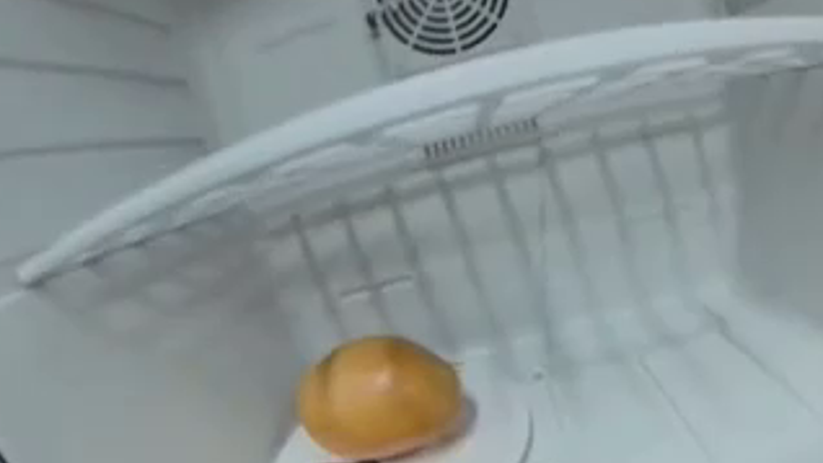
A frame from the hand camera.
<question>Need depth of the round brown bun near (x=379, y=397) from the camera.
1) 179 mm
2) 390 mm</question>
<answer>1) 179 mm</answer>
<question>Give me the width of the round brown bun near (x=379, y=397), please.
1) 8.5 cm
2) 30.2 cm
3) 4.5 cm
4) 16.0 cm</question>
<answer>1) 8.5 cm</answer>
